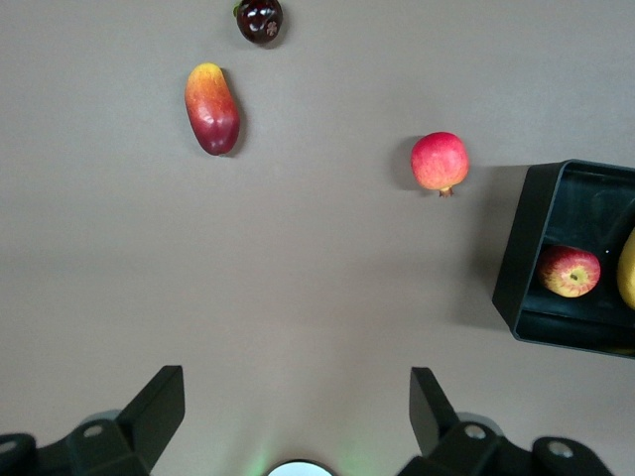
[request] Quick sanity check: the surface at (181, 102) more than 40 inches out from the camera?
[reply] No
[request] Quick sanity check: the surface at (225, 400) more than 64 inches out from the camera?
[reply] No
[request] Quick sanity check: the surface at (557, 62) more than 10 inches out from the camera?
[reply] Yes
